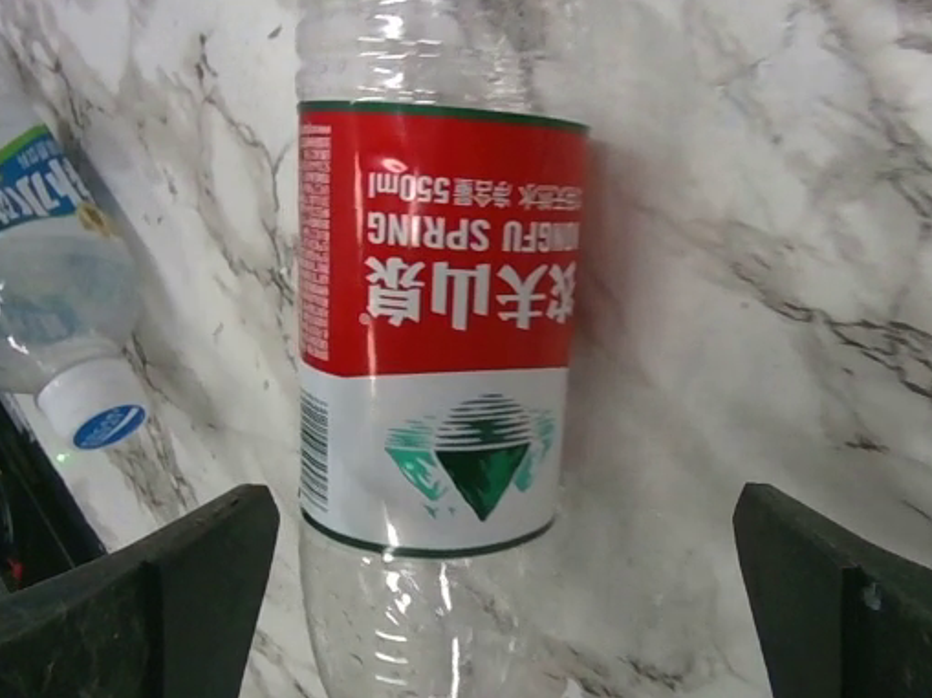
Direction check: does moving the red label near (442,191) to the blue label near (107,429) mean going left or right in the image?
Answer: left
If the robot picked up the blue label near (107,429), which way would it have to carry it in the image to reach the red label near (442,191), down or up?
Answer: up
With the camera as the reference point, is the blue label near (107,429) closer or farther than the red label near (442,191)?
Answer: farther
